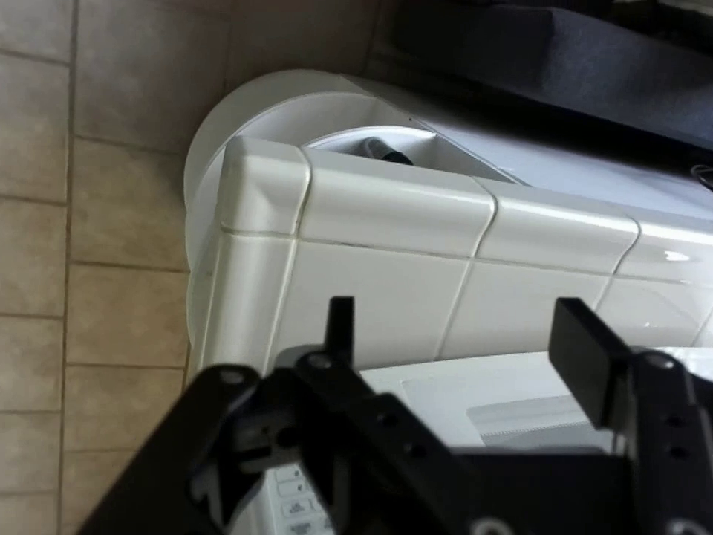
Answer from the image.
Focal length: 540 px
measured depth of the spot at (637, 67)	76 centimeters
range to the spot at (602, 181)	74 centimeters
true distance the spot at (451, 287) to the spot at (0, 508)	165 centimeters
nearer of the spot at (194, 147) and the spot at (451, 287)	the spot at (451, 287)
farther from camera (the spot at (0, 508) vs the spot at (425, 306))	the spot at (0, 508)
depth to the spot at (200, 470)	9 centimeters
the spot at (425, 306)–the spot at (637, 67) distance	54 centimeters
